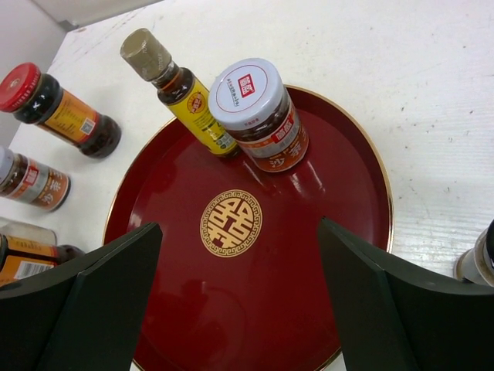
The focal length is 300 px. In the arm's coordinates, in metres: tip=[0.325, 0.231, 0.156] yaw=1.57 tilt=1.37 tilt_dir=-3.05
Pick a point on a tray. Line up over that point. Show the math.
Tray: pixel (363, 174)
Where the gripper would land: (311, 275)
Offset right in the picture ~ 0.057 m
Offset up in the picture ~ 0.082 m
Picture right, in the arm's axes = (cos(yaw), sin(yaw)) = (cos(1.57), sin(1.57)) = (0.001, 1.000)
Picture up, in the arm's axes = (-sin(yaw), cos(yaw)) = (-1.000, 0.001)
Move = offset right * picture right + offset up * picture up = 0.057 * (0.001, 1.000) + 0.082 * (-1.000, 0.001) = (-0.082, 0.057) m
Target = tip + move = (0.325, 0.231) + (-0.082, 0.057) = (0.243, 0.288) m
Distance to move = sqrt((-0.082)**2 + 0.057**2) = 0.100 m
Already lined up (within 0.02 m)? 0.100 >= 0.02, so no
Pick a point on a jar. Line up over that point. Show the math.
Jar: pixel (258, 116)
Where the gripper would land: (311, 275)
Offset right in the picture ~ -0.002 m
Offset up in the picture ~ 0.099 m
Picture right, in the arm's axes = (cos(yaw), sin(yaw)) = (cos(1.57), sin(1.57)) = (0.001, 1.000)
Picture up, in the arm's axes = (-sin(yaw), cos(yaw)) = (-1.000, 0.001)
Move = offset right * picture right + offset up * picture up = -0.002 * (0.001, 1.000) + 0.099 * (-1.000, 0.001) = (-0.099, -0.002) m
Target = tip + move = (0.325, 0.231) + (-0.099, -0.002) = (0.226, 0.229) m
Distance to move = sqrt((-0.099)**2 + (-0.002)**2) = 0.099 m
Already lined up (within 0.02 m)? 0.099 >= 0.02, so no
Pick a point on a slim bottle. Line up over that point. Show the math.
Slim bottle: pixel (185, 93)
Where the gripper would land: (311, 275)
Offset right in the picture ~ -0.061 m
Offset up in the picture ~ 0.135 m
Picture right, in the arm's axes = (cos(yaw), sin(yaw)) = (cos(1.57), sin(1.57)) = (0.001, 1.000)
Picture up, in the arm's axes = (-sin(yaw), cos(yaw)) = (-1.000, 0.001)
Move = offset right * picture right + offset up * picture up = -0.061 * (0.001, 1.000) + 0.135 * (-1.000, 0.001) = (-0.135, -0.061) m
Target = tip + move = (0.325, 0.231) + (-0.135, -0.061) = (0.190, 0.170) m
Distance to move = sqrt((-0.135)**2 + (-0.061)**2) = 0.148 m
Already lined up (within 0.02 m)? 0.148 >= 0.02, so no
